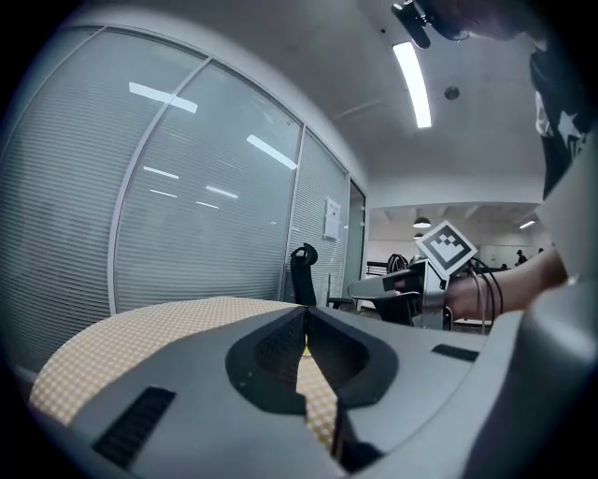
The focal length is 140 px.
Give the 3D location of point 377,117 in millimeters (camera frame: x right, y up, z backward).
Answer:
(1209, 1936, -1670)

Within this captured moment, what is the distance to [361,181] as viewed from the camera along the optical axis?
2.375m

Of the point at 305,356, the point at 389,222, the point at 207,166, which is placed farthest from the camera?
the point at 389,222

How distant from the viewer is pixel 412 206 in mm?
2188

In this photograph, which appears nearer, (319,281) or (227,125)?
(227,125)

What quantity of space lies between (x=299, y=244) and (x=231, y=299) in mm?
724

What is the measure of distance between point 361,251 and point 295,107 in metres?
2.456

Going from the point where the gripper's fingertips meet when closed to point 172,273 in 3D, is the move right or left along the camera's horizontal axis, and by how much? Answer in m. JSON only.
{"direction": "left", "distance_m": 0.651}

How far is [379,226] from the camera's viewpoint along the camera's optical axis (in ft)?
12.416

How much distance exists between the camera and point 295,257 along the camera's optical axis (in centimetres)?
92.6

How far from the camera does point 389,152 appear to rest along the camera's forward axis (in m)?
2.401

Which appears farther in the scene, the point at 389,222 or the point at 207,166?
the point at 389,222

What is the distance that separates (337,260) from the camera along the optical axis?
1.742 m

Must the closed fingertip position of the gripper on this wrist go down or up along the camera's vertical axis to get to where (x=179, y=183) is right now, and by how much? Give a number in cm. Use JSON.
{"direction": "up", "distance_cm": 33.6}

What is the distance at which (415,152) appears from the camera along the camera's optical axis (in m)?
2.105

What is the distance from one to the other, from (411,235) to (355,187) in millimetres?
2386

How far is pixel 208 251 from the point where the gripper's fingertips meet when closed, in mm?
783

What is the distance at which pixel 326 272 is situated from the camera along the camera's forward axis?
155.5cm

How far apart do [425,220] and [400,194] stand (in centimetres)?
152.7

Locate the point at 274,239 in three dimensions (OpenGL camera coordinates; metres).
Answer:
(-0.199, -0.008, -1.037)

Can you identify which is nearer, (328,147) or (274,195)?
(274,195)

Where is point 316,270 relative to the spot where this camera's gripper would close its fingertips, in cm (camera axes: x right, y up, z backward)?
(14.8, -27.2, -130.0)

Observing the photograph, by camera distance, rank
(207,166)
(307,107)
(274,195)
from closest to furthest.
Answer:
(207,166), (274,195), (307,107)

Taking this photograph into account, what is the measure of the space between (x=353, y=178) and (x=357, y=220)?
30.02 inches

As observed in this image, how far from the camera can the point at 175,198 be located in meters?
0.556

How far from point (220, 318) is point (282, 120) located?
151.1 centimetres

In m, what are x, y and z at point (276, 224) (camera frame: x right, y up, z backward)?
(-0.188, 0.112, -1.051)
